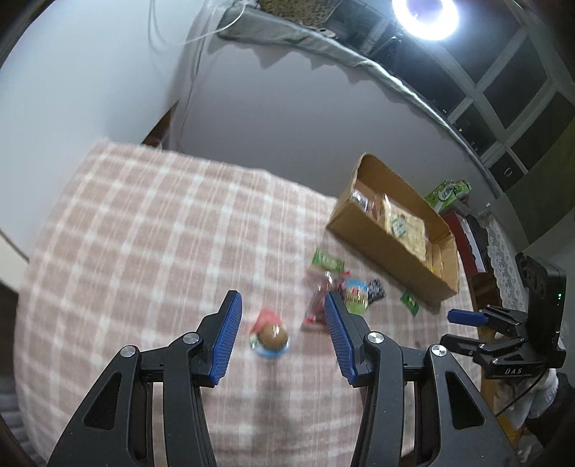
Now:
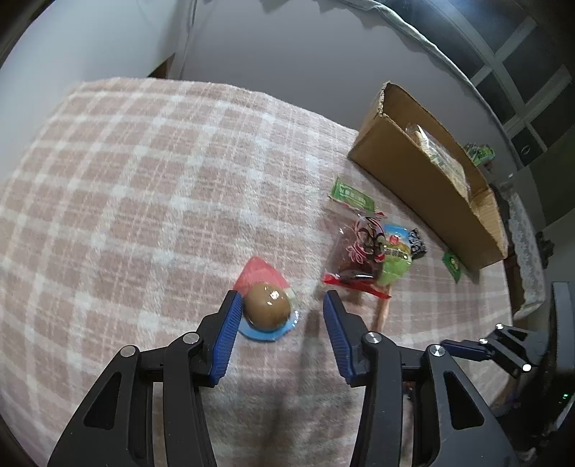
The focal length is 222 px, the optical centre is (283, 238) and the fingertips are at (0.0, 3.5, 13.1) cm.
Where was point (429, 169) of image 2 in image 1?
[386, 238]
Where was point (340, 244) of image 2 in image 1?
[318, 295]
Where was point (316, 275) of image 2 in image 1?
[302, 316]
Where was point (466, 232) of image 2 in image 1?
[420, 277]
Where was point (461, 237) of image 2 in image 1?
[419, 281]
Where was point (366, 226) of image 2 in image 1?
[333, 285]
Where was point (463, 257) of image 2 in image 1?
[422, 295]
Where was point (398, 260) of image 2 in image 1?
[357, 305]
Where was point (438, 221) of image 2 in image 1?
[396, 271]
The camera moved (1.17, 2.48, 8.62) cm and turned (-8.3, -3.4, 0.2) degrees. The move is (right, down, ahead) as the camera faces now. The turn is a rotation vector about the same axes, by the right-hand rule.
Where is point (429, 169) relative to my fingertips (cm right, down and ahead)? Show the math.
Match in image 1: (386, 238)
Lens distortion: too large to triangulate
Estimated depth: about 16.6 cm
Right of the camera: about 13.7 cm
Down from the camera: about -6.5 cm
Offset = (right, down, depth) - fingertips = (13.7, -6.5, 16.6) - (0.0, 3.5, 13.1) = (13.7, -10.0, 3.5) cm
Would closing now pinch that exact spot? no
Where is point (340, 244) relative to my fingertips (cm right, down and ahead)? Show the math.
Match in image 1: (318, 295)
Lens distortion: too large to triangulate
Estimated depth: about 15.3 cm
Right of the camera: about 4.1 cm
Down from the camera: about 0.4 cm
Offset = (right, down, depth) - fingertips = (4.1, 0.4, 15.3) - (0.0, 3.5, 13.1) = (4.1, -3.1, 2.2) cm
Would closing now pinch that exact spot? no
